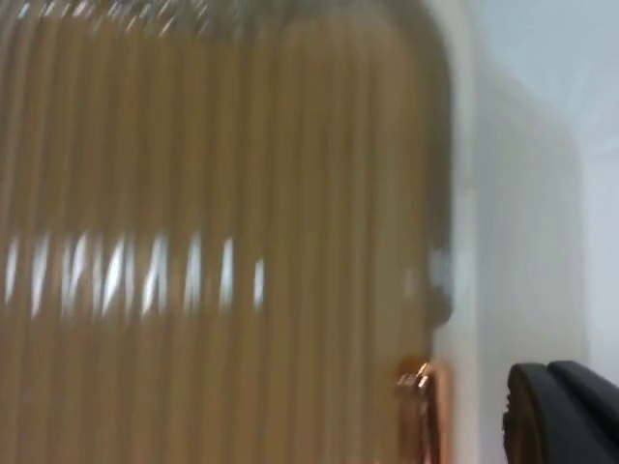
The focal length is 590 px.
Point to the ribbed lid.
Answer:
[213,243]

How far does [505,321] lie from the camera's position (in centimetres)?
24.7

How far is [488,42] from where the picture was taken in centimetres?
31.9

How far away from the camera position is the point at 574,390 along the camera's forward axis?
0.102 metres

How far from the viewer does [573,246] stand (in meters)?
0.276

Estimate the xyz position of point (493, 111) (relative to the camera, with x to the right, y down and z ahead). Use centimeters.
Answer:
(9.4, -6.9, 31.2)

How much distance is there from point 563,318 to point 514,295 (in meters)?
0.036

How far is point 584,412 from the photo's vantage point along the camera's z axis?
96 millimetres

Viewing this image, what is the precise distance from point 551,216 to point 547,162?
1.04 inches

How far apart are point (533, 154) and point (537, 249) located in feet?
0.161

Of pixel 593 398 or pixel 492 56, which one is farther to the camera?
pixel 492 56

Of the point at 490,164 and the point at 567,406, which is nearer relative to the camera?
the point at 567,406

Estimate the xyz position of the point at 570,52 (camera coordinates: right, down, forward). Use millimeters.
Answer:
(123, -91, 287)

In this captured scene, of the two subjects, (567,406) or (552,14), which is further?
(552,14)

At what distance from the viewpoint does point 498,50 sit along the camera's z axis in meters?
0.315

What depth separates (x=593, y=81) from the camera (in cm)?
27.8

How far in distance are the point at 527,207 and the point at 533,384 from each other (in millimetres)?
190

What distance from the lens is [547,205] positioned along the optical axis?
286 millimetres
